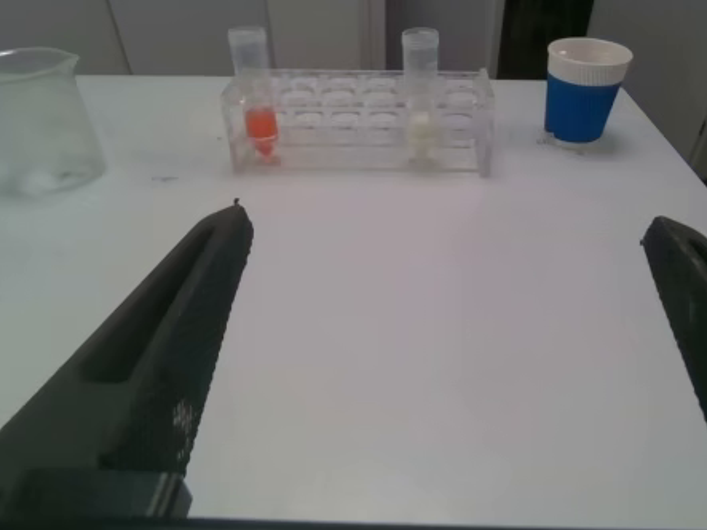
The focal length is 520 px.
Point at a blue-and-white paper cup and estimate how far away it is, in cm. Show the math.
Location: (588, 61)
Opposite edges: (586, 140), (591, 38)
Size in the image = sqrt((591 - 586)**2 + (140 - 38)**2) = 102 px
Actual size ~ 10.2 cm
Depth = focal length * actual size / size in the image = 520 * 10.2 / 102 = 52.0 cm
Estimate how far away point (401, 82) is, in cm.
47.9
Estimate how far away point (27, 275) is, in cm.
37.3
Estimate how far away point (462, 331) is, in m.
0.335
